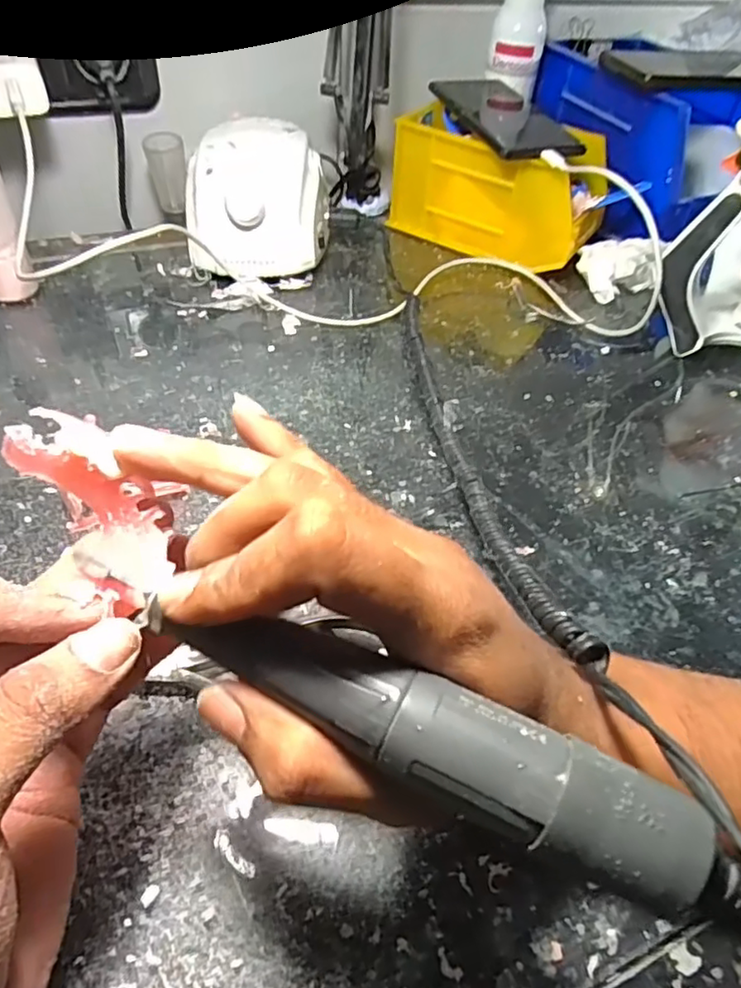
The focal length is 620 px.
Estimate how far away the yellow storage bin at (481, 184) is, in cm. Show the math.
Opposite edges: (392, 167), (603, 210)
True size ≈ 18.9 cm
Size in pixels = sqrt((603 - 392)^2 + (210 - 167)^2) = 215 px
Distance = focal length * true size / size in pixels = 620 * 18.9 / 215 = 54.5 cm
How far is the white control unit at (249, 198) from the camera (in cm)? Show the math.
Opposite edges: (258, 117), (258, 278)
True size ≈ 12.8 cm
Size in pixels = 278 - 117 = 161 px
Distance = focal length * true size / size in pixels = 620 * 12.8 / 161 = 49.3 cm
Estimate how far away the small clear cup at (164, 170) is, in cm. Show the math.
Opposite edges: (160, 131), (179, 221)
True size ≈ 7.5 cm
Size in pixels = sqrt((179 - 160)^2 + (221 - 131)^2) = 92 px
Distance = focal length * true size / size in pixels = 620 * 7.5 / 92 = 50.5 cm
